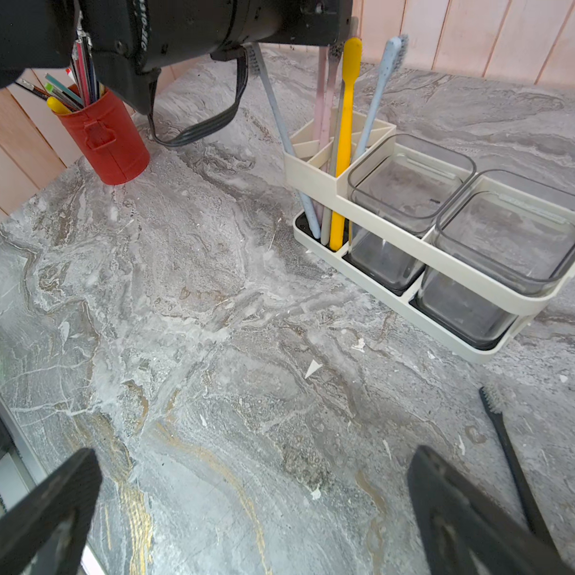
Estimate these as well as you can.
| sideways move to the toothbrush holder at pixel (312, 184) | 50 mm right. |
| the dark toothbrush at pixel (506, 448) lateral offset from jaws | 188 mm right. |
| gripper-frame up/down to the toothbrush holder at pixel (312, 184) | 31 mm up. |
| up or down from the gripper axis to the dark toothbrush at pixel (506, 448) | Down. |
